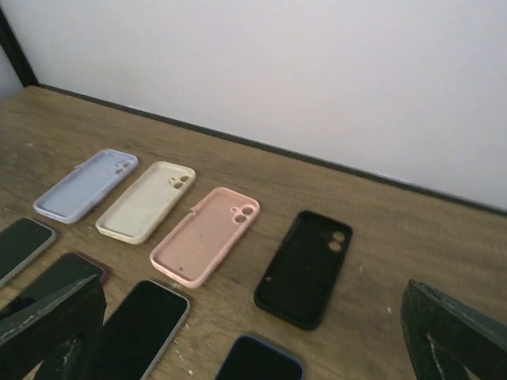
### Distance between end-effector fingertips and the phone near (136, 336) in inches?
Distance from the fingertips to the phone near (136, 336): 10.4 inches.

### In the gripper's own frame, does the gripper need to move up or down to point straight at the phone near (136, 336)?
For pointing at the phone near (136, 336), the required vertical shift in the tool frame is down.

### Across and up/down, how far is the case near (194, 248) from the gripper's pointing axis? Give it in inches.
The sideways and vertical offset from the gripper's axis to the case near (194, 248) is 3.0 inches left and 6.2 inches down.

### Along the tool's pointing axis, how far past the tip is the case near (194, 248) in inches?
Counting only the direction the gripper points, the case near (194, 248) is ahead of the jaw tips by 9.7 inches.

